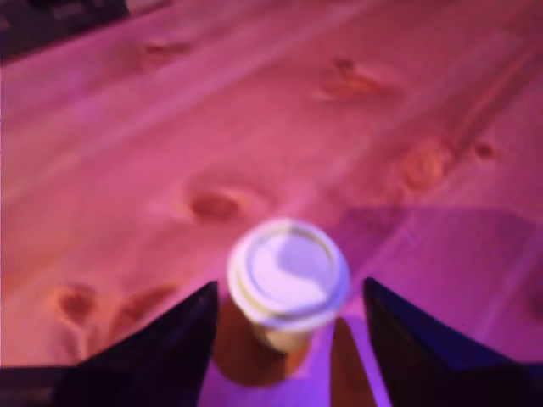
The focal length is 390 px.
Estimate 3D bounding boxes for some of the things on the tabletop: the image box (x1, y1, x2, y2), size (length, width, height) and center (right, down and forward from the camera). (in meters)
1. bottle with white cap: [227, 219, 350, 353], [0.034, 0.032, 0.043], [0.004, 0.032, 0.127] m

